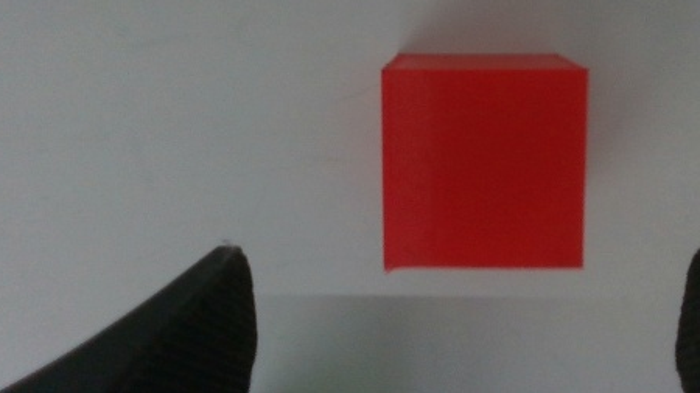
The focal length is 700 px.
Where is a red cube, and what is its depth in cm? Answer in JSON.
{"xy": [483, 111], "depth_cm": 16.7}
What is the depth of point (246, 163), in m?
0.222
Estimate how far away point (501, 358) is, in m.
0.232
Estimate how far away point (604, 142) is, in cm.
21.8
